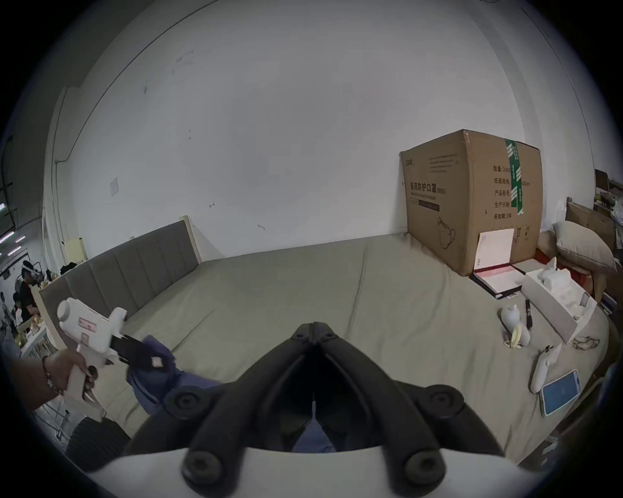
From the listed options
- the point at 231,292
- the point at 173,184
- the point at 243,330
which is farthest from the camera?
the point at 173,184

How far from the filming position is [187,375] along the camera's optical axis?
0.32m

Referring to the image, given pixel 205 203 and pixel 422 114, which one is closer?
pixel 422 114

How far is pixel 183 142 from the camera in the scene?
993 millimetres

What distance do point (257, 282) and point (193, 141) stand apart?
1.11 meters

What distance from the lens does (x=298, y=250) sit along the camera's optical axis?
42.88 inches

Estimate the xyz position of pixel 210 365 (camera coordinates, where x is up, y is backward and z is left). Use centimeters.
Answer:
(-29.1, -35.7, 25.2)

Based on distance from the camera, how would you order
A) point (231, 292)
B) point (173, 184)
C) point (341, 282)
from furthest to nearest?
point (173, 184) > point (231, 292) > point (341, 282)

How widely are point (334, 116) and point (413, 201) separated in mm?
668

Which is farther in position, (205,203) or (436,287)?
(205,203)

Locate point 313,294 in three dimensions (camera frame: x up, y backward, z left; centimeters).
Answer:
(-15.3, -61.3, -0.6)

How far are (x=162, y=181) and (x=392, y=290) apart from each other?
1712mm

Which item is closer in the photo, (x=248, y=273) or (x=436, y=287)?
(x=436, y=287)

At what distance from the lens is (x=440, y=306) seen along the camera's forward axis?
1.359 feet

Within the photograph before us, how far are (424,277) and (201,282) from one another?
1.04 metres

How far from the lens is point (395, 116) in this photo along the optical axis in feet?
2.75

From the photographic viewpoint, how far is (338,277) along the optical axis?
0.69 metres

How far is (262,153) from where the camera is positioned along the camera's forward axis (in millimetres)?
1001

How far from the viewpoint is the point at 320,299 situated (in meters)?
0.58

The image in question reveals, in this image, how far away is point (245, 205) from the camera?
1.12 metres

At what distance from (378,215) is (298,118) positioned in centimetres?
76.1

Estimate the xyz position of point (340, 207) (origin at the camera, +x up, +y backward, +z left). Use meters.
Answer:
(0.251, -1.074, -0.172)

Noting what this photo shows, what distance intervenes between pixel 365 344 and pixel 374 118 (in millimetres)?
1126
